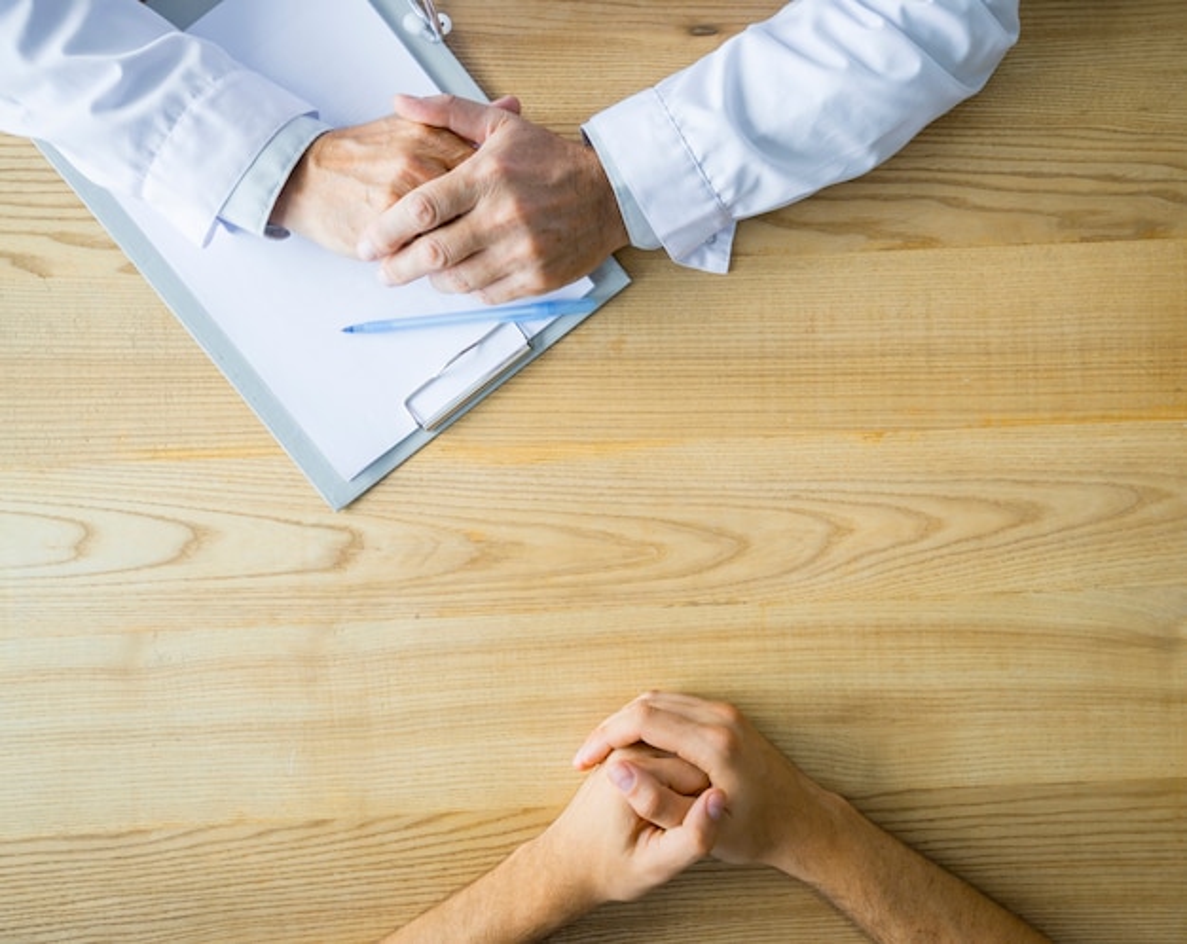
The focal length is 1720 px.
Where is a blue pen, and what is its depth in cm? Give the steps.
Location: (480, 315)
Endpoints: (344, 330), (596, 304)
Apparent span = sqrt((596 - 344)^2 + (330 - 304)^2) = 253 px
True span: about 14.5 cm
Depth = focal length * true span / apparent span = 1720 * 14.5 / 253 = 98.6 cm
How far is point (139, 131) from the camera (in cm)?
93.5
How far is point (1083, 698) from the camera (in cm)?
101.5
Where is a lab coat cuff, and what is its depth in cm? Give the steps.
Location: (664, 181)
Endpoints: (615, 105), (723, 272)
Apparent span = sqrt((723 - 615)^2 + (272 - 105)^2) = 199 px
True span: about 11.0 cm
Depth = focal length * true span / apparent span = 1720 * 11.0 / 199 = 95.1 cm
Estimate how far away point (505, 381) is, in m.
0.995
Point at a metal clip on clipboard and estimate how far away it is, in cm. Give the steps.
Location: (469, 376)
Endpoints: (412, 417), (526, 334)
Apparent span = sqrt((526 - 412)^2 + (417 - 334)^2) = 141 px
True span: about 8.1 cm
Depth = focal length * true span / apparent span = 1720 * 8.1 / 141 = 98.8 cm
